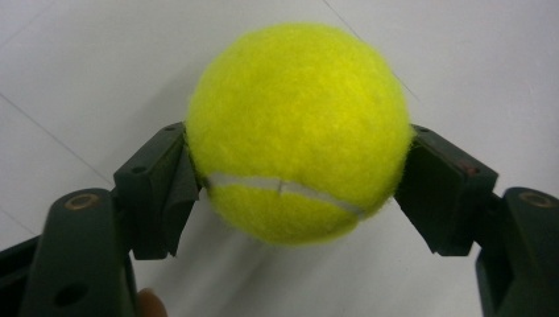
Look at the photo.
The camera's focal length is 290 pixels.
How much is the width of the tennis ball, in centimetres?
5.5 centimetres
